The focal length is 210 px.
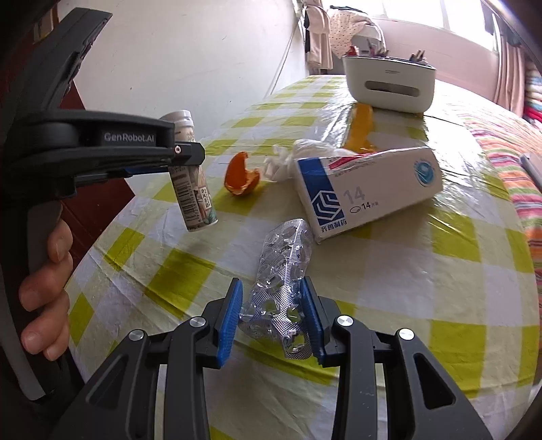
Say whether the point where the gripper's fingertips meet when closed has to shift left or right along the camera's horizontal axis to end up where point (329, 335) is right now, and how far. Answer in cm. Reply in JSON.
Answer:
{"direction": "right", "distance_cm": 2.2}

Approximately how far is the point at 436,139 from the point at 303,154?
0.860ft

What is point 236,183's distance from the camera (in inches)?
8.38

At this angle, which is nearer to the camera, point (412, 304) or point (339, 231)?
point (412, 304)

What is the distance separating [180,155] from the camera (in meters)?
0.123

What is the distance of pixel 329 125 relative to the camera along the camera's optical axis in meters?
0.310

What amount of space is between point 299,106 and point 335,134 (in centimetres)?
18.7

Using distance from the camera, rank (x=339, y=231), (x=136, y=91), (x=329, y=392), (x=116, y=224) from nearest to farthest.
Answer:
(x=329, y=392), (x=339, y=231), (x=116, y=224), (x=136, y=91)

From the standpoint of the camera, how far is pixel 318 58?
45.17 inches

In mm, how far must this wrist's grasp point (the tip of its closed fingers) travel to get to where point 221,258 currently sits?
60

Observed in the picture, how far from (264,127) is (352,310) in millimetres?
340

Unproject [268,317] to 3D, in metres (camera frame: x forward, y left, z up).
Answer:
(0.101, 0.001, -0.045)

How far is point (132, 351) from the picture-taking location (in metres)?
0.054

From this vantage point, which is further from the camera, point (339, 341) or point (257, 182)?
point (257, 182)

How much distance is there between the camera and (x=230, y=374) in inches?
4.15

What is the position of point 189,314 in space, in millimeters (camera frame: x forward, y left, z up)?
(139, 61, -63)

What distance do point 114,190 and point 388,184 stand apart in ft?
1.407

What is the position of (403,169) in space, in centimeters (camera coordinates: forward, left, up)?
(13.6, -10.5, 4.8)

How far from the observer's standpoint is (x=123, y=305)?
6.03 inches

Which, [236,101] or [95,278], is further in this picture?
[236,101]

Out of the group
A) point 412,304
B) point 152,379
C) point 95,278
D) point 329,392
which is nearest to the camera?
point 152,379

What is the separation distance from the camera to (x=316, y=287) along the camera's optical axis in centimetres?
13.6

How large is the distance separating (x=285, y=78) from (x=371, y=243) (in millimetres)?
1227

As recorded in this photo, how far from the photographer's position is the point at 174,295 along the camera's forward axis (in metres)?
0.153

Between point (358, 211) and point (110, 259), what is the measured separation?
0.899 feet

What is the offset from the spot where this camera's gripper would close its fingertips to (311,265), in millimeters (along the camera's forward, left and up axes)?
(19, -28, 11)

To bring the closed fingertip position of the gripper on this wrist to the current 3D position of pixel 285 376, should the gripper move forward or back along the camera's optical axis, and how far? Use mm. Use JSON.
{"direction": "back", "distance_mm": 29}
